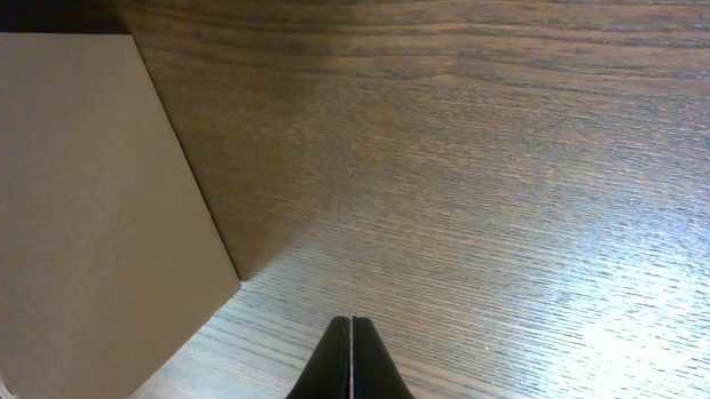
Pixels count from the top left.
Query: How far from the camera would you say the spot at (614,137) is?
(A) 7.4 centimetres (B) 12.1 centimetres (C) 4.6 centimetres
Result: B
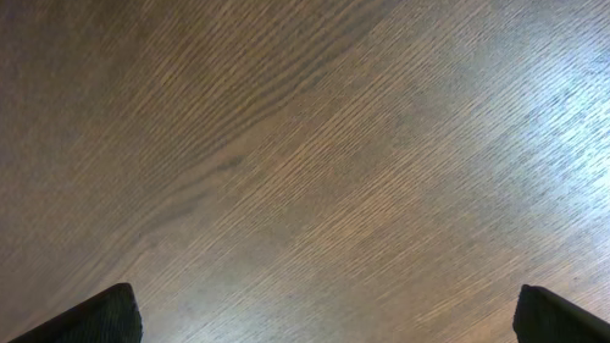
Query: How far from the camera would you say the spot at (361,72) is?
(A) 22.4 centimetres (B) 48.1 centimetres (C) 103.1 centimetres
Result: A
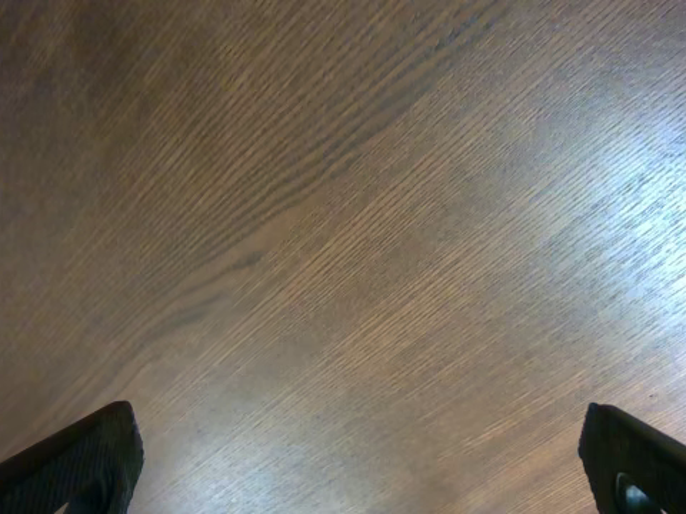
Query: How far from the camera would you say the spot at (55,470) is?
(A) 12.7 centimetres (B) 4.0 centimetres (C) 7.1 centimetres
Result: C
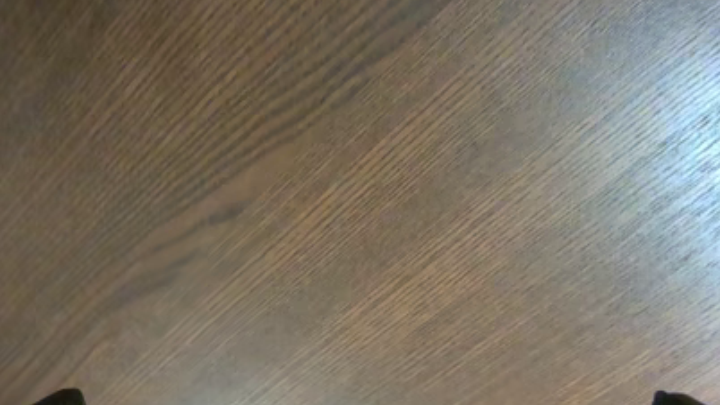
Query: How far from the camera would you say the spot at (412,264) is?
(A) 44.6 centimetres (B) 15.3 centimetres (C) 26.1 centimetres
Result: C
